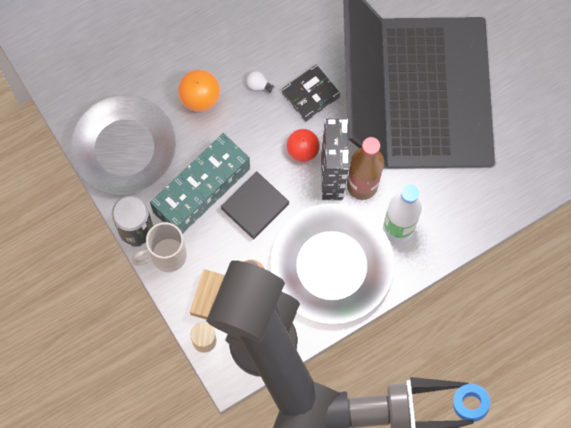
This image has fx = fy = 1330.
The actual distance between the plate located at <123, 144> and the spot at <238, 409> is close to 2.7 feet.
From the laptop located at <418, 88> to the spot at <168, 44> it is 1.6 feet.
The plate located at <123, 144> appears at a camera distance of 8.3 feet.
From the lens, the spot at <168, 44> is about 8.5 feet away.
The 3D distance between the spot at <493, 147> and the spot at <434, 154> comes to 0.4 feet.
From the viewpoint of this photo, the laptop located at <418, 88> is 8.4 feet away.
